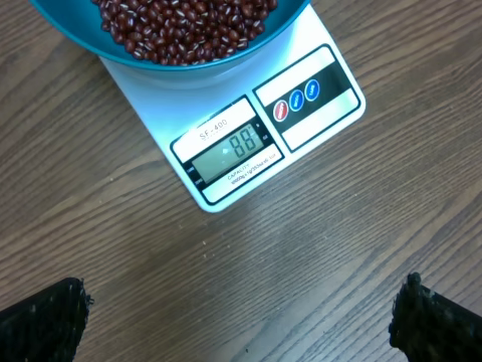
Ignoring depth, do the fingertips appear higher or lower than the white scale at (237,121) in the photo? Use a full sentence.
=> In the photo, the fingertips appear lower than the white scale at (237,121).
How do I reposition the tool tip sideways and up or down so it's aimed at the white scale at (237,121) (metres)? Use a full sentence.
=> Getting the TCP in line with the white scale takes 0.006 metres left and 0.006 metres up.
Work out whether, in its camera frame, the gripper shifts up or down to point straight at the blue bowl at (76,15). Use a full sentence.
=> To be aimed dead at the blue bowl, I should move in my camera view up.
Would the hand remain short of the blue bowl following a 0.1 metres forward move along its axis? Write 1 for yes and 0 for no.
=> 1
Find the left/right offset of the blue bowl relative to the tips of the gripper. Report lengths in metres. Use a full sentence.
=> I need to move sideways to line up with the blue bowl, and the move is 0.101 metres left.
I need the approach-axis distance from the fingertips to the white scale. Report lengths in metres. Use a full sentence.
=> Along the gripper's pointing direction, the white scale lies ahead of the fingertips by 0.166 metres.
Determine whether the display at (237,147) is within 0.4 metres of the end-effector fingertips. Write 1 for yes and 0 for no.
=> 1
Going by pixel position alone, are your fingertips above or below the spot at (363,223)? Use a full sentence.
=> The fingertips appear below the spot at (363,223) in the photo.
